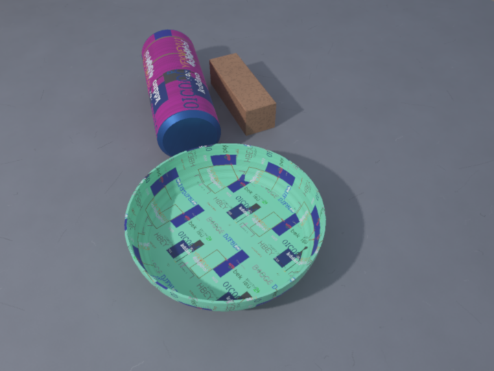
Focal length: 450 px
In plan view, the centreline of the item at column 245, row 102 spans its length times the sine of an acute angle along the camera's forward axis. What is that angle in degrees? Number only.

66

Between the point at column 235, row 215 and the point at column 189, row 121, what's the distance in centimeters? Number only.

8

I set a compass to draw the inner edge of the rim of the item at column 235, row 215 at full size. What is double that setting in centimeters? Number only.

13

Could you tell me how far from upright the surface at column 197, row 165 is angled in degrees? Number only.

22

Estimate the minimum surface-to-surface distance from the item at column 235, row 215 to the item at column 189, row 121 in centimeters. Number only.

2

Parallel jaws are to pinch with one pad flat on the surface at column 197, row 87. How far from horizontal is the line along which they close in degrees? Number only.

55

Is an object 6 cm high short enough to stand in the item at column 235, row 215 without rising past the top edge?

no

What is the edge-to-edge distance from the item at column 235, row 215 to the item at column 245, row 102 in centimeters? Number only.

5

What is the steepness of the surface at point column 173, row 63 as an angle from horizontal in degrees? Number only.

0

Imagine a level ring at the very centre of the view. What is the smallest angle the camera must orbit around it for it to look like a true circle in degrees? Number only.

42

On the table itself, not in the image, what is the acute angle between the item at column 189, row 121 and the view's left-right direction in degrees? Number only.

76

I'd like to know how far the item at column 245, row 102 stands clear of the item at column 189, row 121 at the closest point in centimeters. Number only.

1

